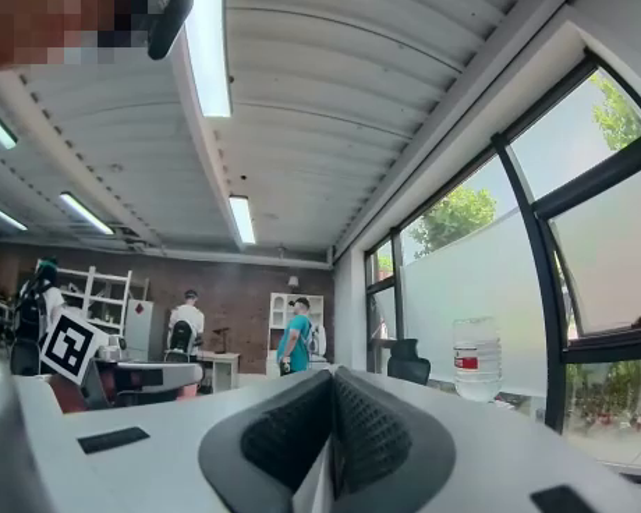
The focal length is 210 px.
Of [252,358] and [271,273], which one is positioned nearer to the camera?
[252,358]

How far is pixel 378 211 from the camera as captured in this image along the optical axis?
115.07 inches

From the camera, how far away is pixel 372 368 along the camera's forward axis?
3.437 meters

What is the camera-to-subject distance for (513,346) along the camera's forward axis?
3.749 ft

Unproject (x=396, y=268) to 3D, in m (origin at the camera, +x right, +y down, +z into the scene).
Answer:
(1.068, 0.164, 2.844)

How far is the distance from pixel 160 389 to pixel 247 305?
462.9cm

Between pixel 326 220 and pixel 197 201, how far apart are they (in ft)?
7.244

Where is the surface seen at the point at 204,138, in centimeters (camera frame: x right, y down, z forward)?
(-110.5, -111.7, 172.9)

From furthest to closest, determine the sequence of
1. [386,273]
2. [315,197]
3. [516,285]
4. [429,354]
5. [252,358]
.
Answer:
1. [252,358]
2. [386,273]
3. [315,197]
4. [429,354]
5. [516,285]

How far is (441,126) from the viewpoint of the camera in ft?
4.924

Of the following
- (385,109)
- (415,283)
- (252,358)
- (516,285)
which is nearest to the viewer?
(516,285)

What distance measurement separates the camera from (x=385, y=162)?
230.1 cm

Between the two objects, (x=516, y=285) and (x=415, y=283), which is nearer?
(x=516, y=285)

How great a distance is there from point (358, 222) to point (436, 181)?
150.1cm

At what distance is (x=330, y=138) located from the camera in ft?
6.655

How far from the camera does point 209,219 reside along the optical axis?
3.694 metres

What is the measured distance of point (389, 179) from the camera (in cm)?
240.4

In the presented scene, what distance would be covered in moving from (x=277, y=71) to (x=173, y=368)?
200.0 centimetres

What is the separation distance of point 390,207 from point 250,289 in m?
3.486

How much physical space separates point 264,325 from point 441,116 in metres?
4.627

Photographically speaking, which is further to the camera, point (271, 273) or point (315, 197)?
point (271, 273)

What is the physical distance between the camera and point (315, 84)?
1486mm

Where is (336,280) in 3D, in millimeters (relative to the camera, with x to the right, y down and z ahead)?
(374, 573, 4886)
